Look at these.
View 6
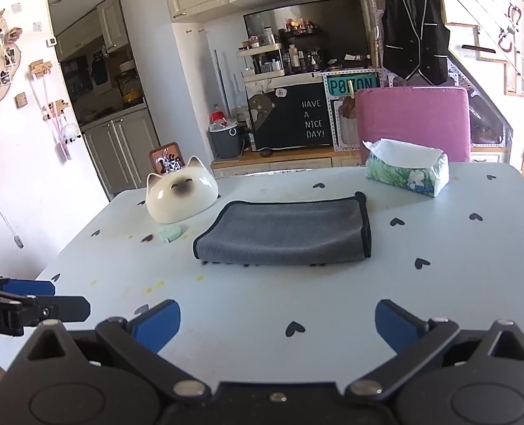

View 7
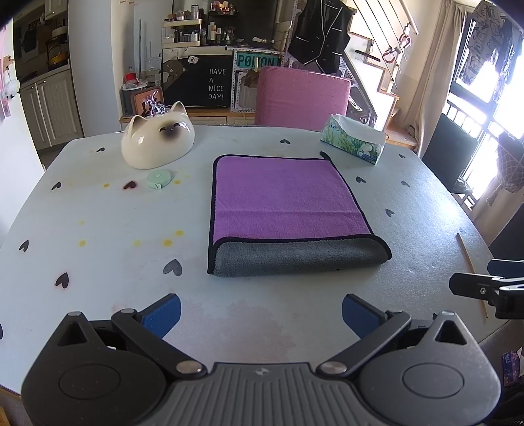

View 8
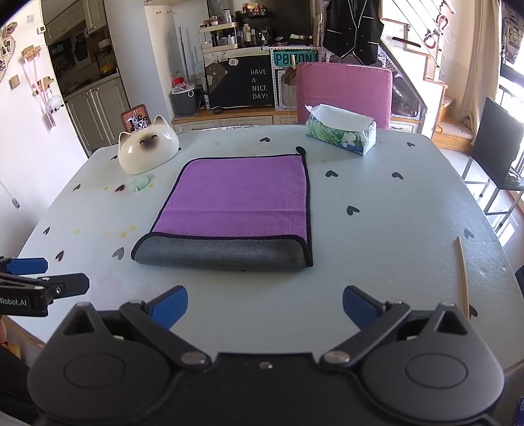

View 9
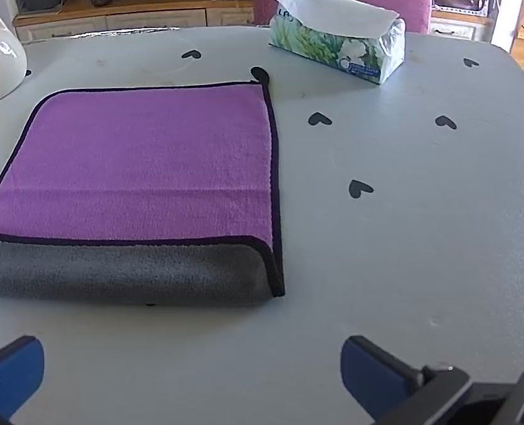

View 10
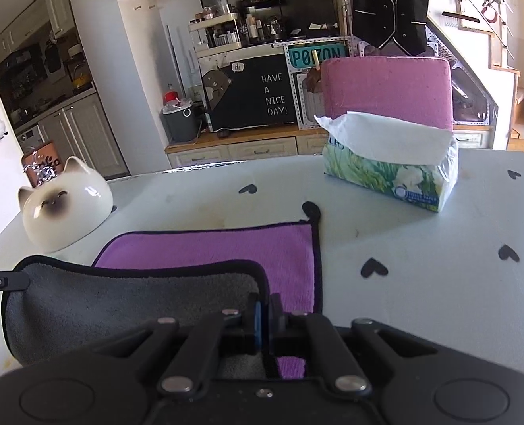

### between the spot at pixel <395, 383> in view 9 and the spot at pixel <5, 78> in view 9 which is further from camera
The spot at pixel <5, 78> in view 9.

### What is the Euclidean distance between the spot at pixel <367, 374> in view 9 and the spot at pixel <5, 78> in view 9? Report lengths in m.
0.60 m.

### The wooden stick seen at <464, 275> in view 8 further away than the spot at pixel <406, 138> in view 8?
No.

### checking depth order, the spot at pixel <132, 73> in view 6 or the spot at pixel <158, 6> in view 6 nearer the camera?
The spot at pixel <158, 6> in view 6.

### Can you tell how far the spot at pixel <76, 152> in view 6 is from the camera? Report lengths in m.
1.24 m.

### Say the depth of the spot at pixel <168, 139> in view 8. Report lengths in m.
0.57 m.

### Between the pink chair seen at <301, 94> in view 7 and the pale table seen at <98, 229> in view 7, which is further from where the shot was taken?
The pink chair.

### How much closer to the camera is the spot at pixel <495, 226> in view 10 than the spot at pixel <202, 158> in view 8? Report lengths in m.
0.31 m.

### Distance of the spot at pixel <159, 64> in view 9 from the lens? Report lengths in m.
0.60 m.

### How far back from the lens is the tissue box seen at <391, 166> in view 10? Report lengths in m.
0.31 m.

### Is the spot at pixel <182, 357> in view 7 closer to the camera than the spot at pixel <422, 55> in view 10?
Yes.

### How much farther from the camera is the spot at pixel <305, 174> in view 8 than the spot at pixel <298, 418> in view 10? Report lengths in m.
0.45 m.

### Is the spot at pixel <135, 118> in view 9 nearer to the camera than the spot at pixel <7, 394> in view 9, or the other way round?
The spot at pixel <7, 394> in view 9.

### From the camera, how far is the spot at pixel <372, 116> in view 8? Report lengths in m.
1.63 m.

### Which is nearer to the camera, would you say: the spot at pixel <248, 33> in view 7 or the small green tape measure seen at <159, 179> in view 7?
The small green tape measure seen at <159, 179> in view 7.

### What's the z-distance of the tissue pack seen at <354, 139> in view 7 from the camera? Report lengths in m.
0.57 m.

